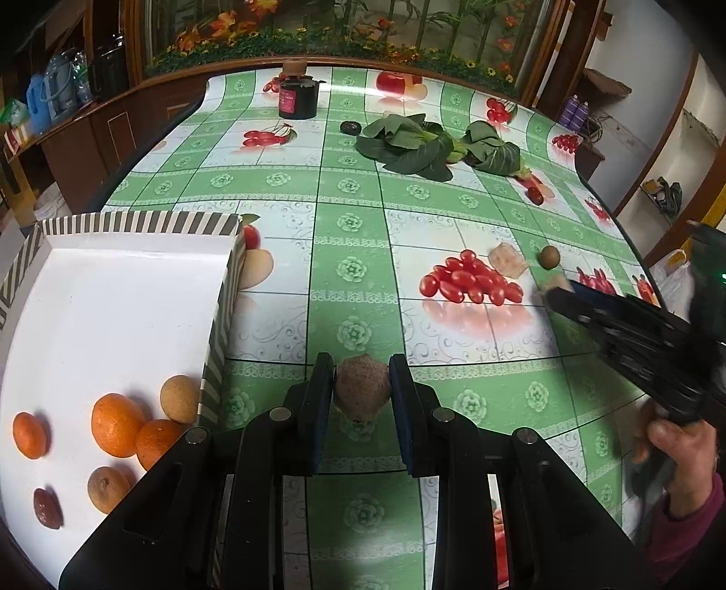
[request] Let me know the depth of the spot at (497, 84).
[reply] approximately 923mm
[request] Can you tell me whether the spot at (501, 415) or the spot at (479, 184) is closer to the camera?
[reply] the spot at (501, 415)
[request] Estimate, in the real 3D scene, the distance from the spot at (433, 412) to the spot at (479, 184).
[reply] approximately 309mm
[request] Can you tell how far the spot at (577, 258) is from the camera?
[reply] approximately 263mm
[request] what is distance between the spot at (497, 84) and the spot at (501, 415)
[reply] approximately 1448mm
